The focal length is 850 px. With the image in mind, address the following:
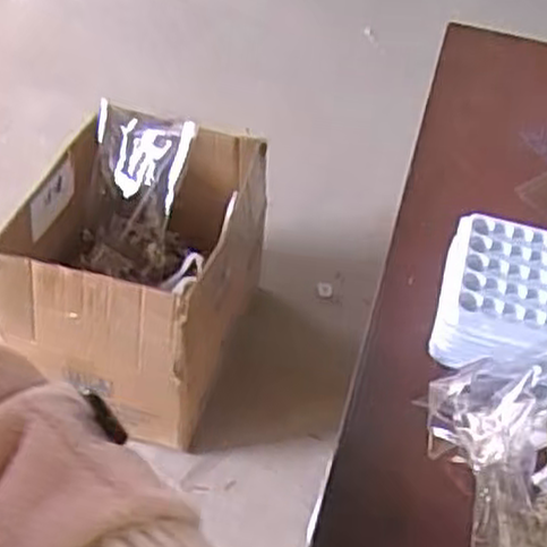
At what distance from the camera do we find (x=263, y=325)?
1410 mm

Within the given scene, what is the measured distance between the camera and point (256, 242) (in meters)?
1.406

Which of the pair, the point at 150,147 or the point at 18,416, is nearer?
the point at 18,416

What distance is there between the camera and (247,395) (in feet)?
4.486

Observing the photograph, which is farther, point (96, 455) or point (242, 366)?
point (242, 366)

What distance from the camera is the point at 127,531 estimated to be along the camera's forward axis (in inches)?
10.42

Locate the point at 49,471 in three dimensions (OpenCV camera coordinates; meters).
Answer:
(-0.075, 0.067, 0.286)

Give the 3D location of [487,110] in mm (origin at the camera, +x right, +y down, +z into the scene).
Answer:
(168, -128, 663)

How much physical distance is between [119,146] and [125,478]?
104.2 cm

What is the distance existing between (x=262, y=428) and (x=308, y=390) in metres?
0.095

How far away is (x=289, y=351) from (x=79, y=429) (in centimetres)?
107.6

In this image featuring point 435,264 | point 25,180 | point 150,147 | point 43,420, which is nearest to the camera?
point 43,420

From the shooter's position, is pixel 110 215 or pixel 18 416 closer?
pixel 18 416

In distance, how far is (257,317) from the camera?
142.3cm

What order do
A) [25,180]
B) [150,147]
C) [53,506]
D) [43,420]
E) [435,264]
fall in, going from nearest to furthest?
[53,506] → [43,420] → [435,264] → [150,147] → [25,180]

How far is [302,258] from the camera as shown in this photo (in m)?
1.623

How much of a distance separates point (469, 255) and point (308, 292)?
1.051 meters

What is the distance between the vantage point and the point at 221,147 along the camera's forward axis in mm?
1328

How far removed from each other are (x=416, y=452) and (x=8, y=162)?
4.884 ft

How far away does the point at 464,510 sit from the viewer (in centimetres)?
39.0

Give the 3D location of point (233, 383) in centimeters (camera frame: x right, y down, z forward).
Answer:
(-6.5, 18.1, 138.7)

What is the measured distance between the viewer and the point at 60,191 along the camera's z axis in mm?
1234
